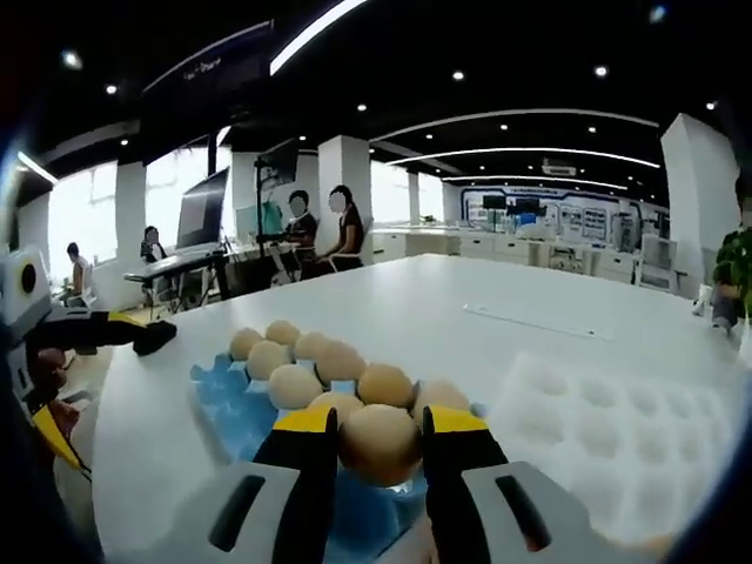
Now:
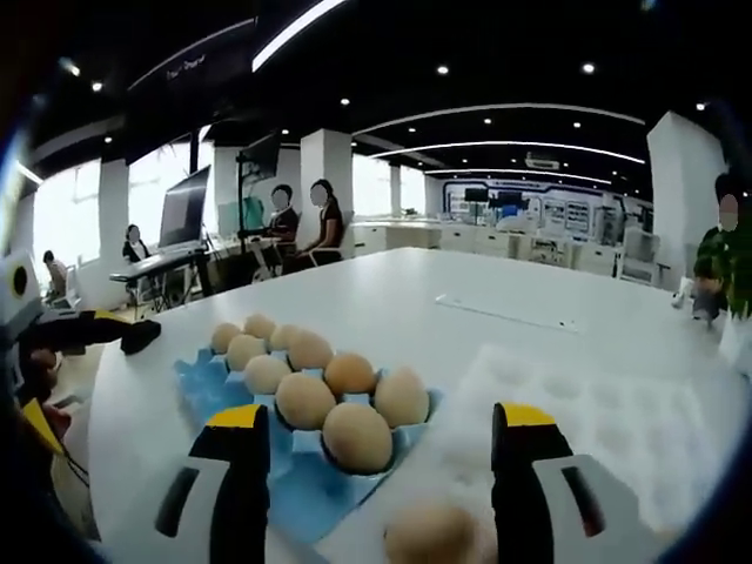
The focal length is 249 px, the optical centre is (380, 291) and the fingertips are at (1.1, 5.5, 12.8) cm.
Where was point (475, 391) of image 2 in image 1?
[515, 403]
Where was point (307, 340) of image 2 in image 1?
[334, 348]
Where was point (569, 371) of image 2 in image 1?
[603, 379]
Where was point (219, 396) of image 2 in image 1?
[239, 407]
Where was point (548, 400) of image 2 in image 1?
[586, 409]
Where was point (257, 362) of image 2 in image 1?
[282, 372]
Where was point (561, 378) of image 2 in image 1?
[596, 387]
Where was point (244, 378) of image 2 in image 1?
[267, 389]
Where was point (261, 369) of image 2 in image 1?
[286, 379]
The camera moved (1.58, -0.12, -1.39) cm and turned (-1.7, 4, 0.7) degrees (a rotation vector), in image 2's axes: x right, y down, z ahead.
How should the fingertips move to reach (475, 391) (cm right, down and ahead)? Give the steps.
In image 1: (515, 403)
Lens distortion: too large to triangulate
Estimated depth ≈ 17.6 cm
Right of the camera ≈ 7.5 cm
Down from the camera ≈ 7.9 cm
From the fingertips = (right, down, depth) - fingertips = (7.5, 7.9, 17.6) - (1.1, 5.5, 12.8) = (6.4, 2.4, 4.8) cm
Between the fingers? no
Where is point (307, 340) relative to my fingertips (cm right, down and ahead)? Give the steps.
In image 1: (334, 348)
Lens distortion: too large to triangulate
Estimated depth ≈ 21.4 cm
Right of the camera ≈ -6.6 cm
Down from the camera ≈ 4.3 cm
From the fingertips = (right, down, depth) - fingertips = (-6.6, 4.3, 21.4) - (1.1, 5.5, 12.8) = (-7.7, -1.2, 8.6) cm
Between the fingers? no
